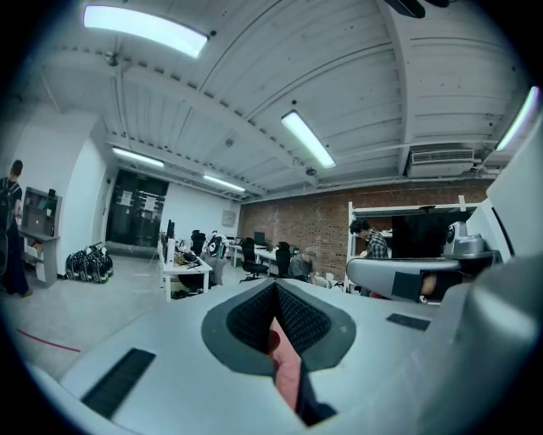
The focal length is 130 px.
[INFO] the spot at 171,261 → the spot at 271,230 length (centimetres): 330
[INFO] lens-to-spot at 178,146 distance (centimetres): 224
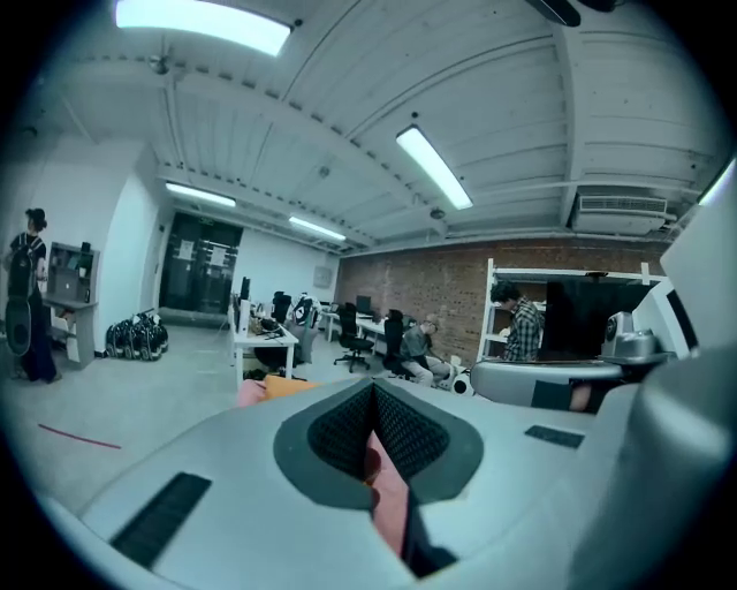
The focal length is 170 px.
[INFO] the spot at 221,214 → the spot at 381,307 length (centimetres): 445
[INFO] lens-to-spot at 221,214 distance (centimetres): 309
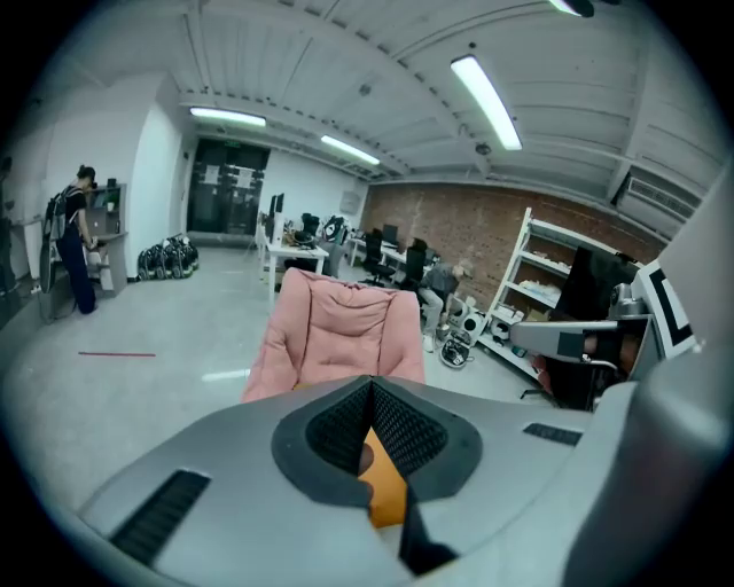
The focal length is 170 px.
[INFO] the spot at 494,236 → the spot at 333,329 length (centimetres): 306
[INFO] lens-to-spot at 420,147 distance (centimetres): 248
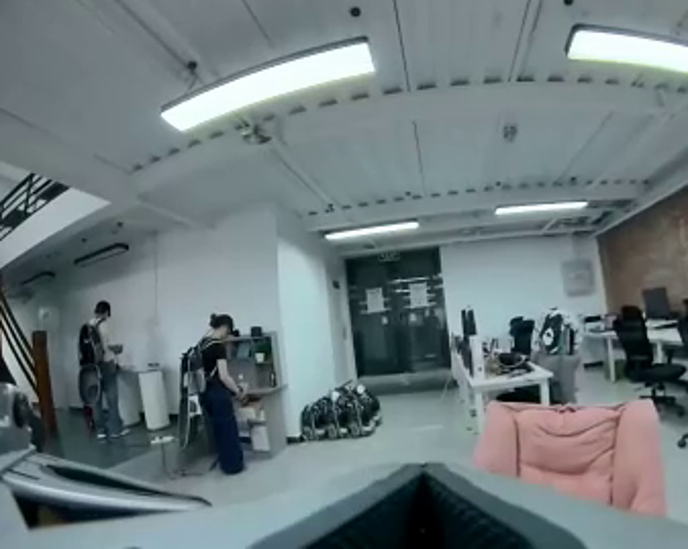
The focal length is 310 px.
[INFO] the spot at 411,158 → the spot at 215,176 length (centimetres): 199
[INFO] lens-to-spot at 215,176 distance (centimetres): 317
